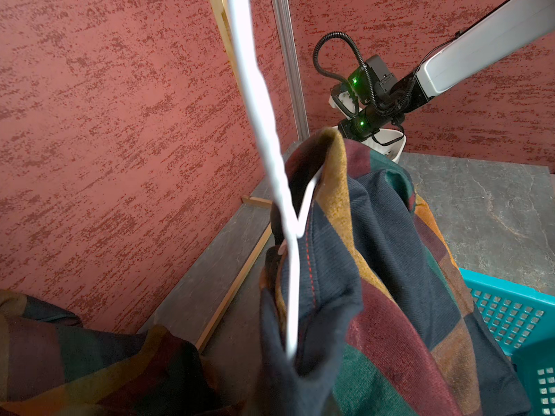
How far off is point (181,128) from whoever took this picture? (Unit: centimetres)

50 centimetres

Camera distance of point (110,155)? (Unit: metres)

0.41 metres

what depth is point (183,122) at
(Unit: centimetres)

50 centimetres

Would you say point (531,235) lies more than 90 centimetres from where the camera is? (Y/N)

N

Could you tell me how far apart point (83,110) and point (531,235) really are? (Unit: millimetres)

815 millimetres

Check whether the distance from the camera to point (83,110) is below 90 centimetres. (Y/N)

Y

